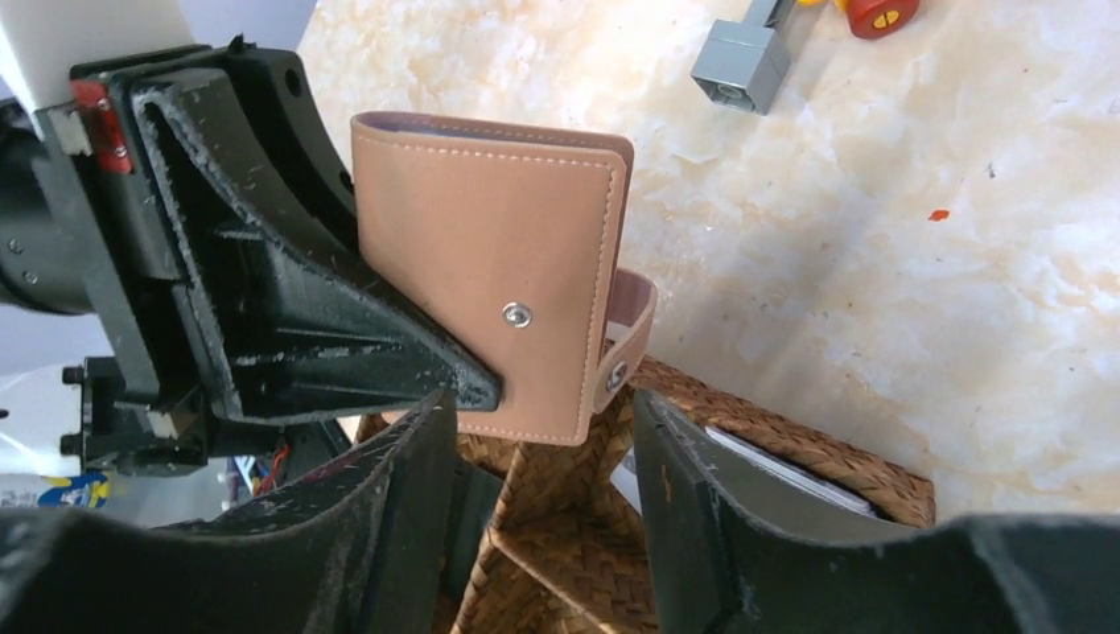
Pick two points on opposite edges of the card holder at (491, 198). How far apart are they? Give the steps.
True span ≈ 8.6 cm
Opposite edges: (373, 268), (655, 296)
Span in the image = √((655 - 373)² + (296 - 268)²) = 283 px
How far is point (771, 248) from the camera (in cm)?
27.9
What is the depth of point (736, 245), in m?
0.289
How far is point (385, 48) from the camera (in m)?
0.484
